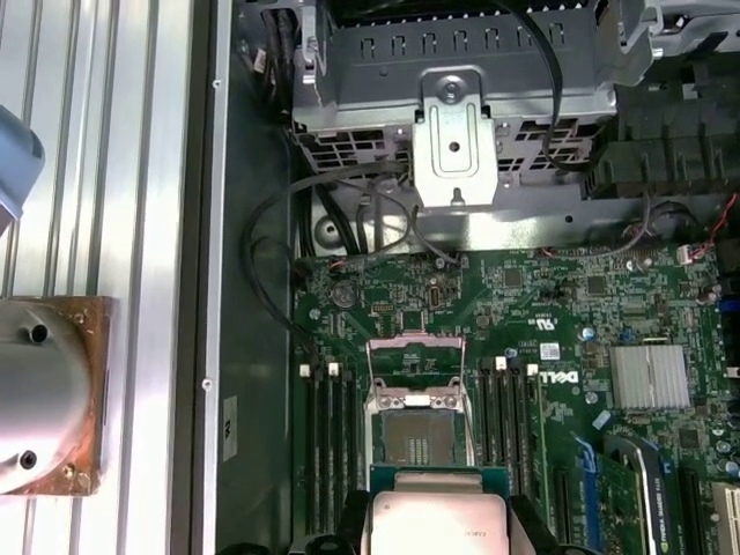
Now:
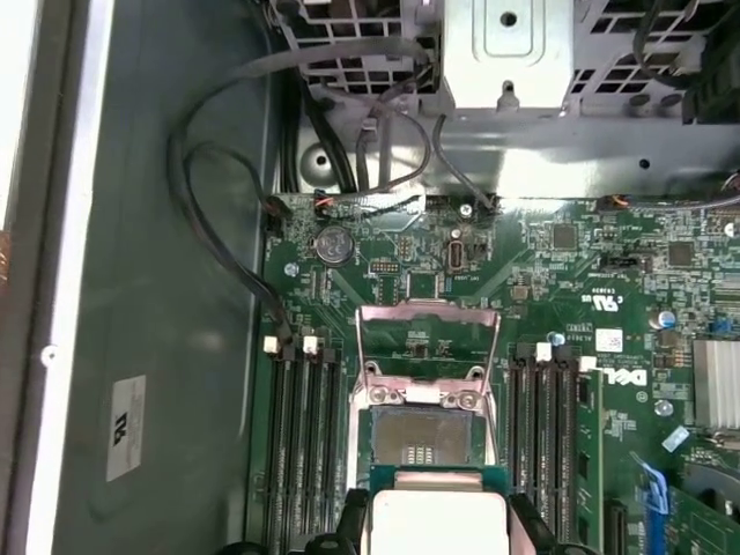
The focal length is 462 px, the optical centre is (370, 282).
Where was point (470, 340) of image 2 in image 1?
[449, 358]
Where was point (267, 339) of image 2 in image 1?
[302, 366]
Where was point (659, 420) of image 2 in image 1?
[589, 407]
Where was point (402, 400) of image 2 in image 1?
[403, 405]
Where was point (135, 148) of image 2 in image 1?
[229, 255]
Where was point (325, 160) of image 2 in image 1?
[333, 228]
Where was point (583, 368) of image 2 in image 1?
[529, 372]
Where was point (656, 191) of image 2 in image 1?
[578, 238]
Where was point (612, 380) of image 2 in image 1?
[553, 380]
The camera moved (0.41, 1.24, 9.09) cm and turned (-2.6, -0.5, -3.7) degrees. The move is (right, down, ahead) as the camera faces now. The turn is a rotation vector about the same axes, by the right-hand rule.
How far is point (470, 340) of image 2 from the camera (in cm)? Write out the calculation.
In image 1: (449, 358)
Lens distortion: small
With the camera's turn undone = (449, 358) rotated by (2.6, 0.5, 3.7) degrees = (448, 342)
Disparity in x = 448 − 470 = -22 px
Pixels from centre = 448 − 370 = 78 px
Depth = (focal length × move right − pixels from centre × move ahead) ÷ disparity = (462 × 0.41 − 78 × 9.09) ÷ (-22) = (189.42 − 709.02) ÷ (-22) = -519.6 ÷ (-22) = 23.6 cm
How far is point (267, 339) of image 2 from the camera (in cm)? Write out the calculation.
In image 1: (302, 366)
Lens distortion: small
With the camera's turn undone = (302, 366) rotated by (2.6, 0.5, 3.7) degrees = (302, 340)
Disparity in x = 302 − 267 = 35 px
Pixels from centre = 302 − 370 = -68 px
Depth = (focal length × move right − pixels from centre × move ahead) ÷ disparity = (462 × 0.41 − (-68) × 9.09) ÷ 35 = (189.42 − (-618.12)) ÷ 35 = 807.54 ÷ 35 = 23.1 cm
